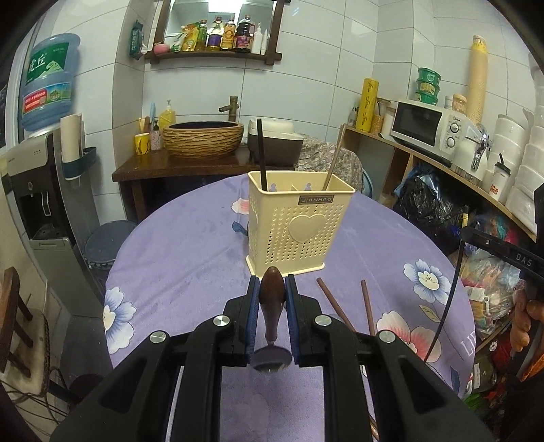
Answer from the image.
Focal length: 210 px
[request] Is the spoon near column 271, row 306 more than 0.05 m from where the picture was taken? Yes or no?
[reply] Yes
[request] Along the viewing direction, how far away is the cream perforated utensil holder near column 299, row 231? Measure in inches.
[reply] 11.4 in
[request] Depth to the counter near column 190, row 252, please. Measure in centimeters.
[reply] 35.5 cm
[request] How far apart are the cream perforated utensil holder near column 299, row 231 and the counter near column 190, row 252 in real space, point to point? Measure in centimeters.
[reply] 20.0 cm
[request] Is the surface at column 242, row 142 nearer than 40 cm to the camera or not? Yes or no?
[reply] No
